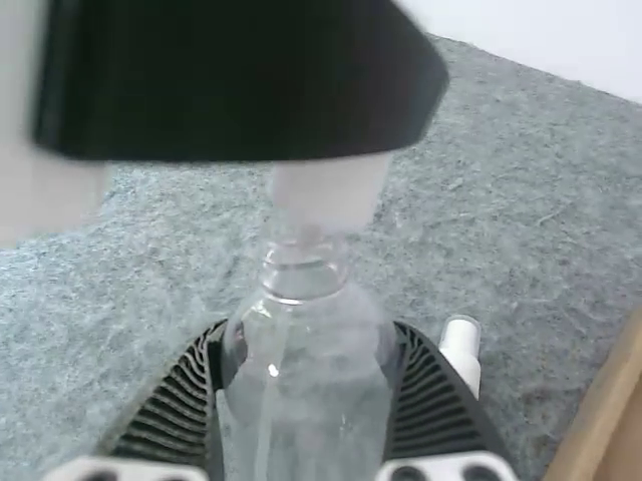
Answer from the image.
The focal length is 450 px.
Distance of point (138,346) from the lens?

10 inches

Distance of point (414,242) from the lens?

11 inches

Distance of point (554,148) from the lens?

12 inches

Distance of point (431,377) from the lens?

4 inches

Distance of point (461,278) from the lens?

10 inches

